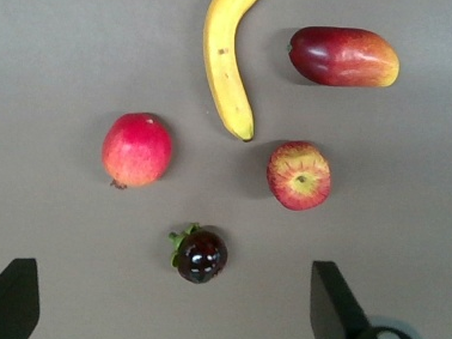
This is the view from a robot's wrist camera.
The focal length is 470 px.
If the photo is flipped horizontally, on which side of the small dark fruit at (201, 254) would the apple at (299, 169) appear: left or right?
left
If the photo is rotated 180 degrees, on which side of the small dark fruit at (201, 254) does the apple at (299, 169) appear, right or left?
left
